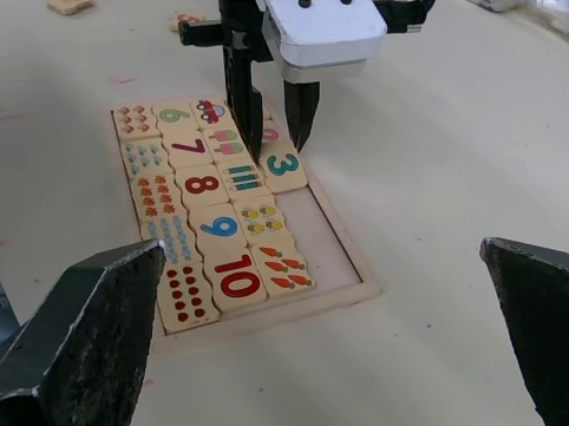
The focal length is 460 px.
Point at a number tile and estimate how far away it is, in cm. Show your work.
Position in the image: (230, 269)
Edge pixels: (213, 285), (256, 271)
Apparent span = sqrt((256 - 213)**2 + (285 - 271)**2) = 45 px
Actual span ~ 2.5 cm
Distance = focal length * actual span / apparent span = 460 * 2.5 / 45 = 25.6 cm
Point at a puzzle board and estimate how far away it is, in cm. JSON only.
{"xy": [262, 254], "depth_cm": 26.4}
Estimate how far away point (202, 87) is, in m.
0.368
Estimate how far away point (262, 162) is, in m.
0.315
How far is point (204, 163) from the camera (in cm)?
30.6
